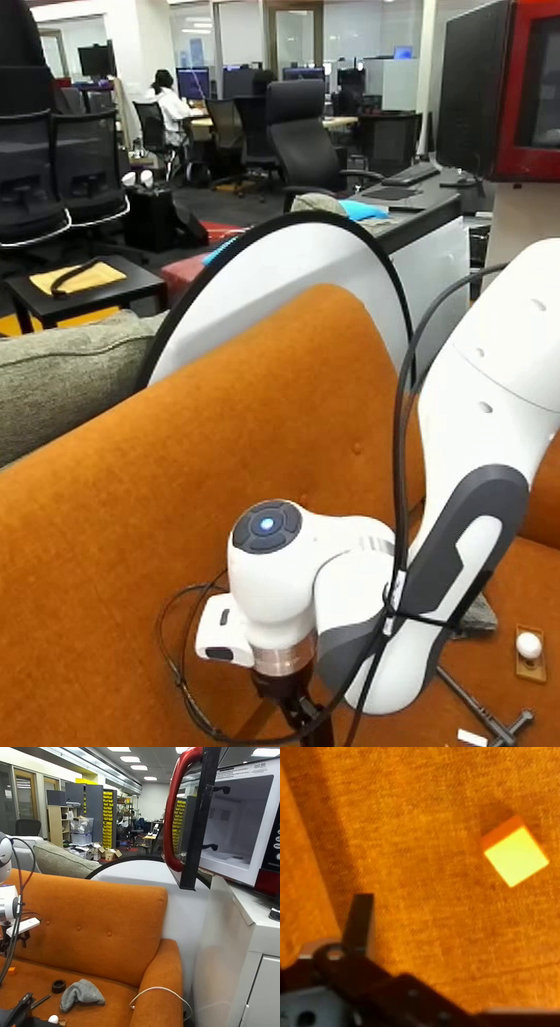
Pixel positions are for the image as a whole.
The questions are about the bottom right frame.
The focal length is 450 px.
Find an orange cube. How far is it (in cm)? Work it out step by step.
Position in the image: (516, 855)
Opposite edges: (496, 827), (528, 876)
Size in the image = √((528 - 496)² + (876 - 827)²) = 59 px
Actual size ≈ 3.2 cm
Distance from the camera = focal length · actual size / size in the image = 450 · 3.2 / 59 = 24.4 cm
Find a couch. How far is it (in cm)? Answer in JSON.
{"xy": [416, 756], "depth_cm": 24.8}
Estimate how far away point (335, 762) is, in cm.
25.4
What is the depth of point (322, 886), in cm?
24.8
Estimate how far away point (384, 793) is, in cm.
25.5
